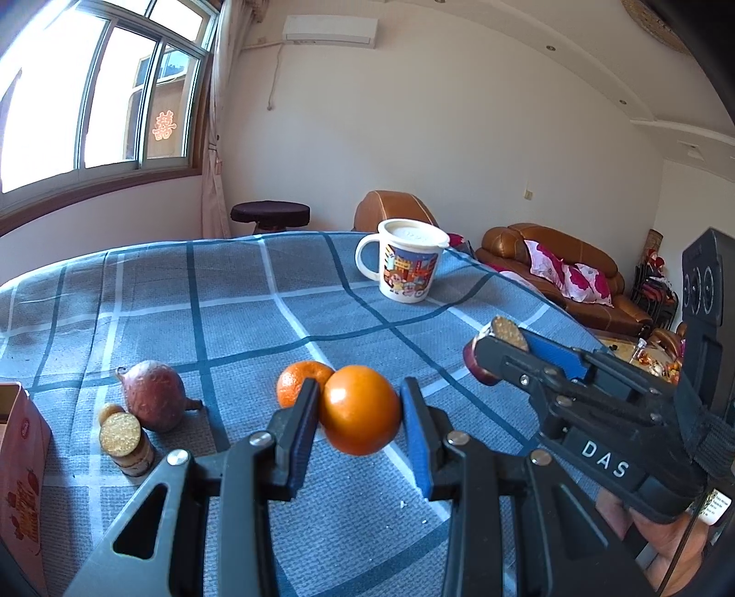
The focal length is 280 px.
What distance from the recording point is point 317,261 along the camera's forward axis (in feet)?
1.30

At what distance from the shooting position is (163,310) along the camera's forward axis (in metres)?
0.27

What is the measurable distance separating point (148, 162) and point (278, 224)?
107.0cm

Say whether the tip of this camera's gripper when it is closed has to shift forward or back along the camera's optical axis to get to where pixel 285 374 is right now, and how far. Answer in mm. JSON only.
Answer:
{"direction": "forward", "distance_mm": 57}

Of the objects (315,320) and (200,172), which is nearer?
(315,320)

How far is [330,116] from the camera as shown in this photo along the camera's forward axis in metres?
1.91

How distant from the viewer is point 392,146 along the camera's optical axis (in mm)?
2054

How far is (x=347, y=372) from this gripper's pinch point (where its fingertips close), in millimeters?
20

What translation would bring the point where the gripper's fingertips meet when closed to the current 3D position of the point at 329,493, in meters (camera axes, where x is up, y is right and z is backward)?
(-0.073, -0.018, -0.012)

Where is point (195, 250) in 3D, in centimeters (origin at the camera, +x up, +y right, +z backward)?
(8.5, -21.7, -32.1)

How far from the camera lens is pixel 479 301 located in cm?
37.0

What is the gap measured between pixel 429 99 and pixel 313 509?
2.66 meters

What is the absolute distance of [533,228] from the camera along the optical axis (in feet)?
7.19

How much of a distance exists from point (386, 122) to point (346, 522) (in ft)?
8.26

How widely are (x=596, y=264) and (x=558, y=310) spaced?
3.03 metres

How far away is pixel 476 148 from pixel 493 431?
260.3 cm

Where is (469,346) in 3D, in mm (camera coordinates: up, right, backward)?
(-20, 67, -161)

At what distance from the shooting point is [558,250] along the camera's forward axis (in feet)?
7.17

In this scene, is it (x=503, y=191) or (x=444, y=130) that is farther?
(x=503, y=191)

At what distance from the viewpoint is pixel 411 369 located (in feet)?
0.86

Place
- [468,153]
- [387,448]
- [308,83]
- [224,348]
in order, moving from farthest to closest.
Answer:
[468,153]
[308,83]
[224,348]
[387,448]

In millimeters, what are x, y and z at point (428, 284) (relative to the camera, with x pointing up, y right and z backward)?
(41, 98, -387)

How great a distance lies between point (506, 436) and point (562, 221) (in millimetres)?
3204

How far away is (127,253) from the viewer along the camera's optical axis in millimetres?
274

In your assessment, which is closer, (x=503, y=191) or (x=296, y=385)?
(x=296, y=385)

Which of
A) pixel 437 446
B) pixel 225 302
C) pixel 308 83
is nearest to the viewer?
pixel 437 446

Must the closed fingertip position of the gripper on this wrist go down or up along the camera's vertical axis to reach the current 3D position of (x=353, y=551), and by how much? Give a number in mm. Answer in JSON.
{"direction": "down", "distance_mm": 92}
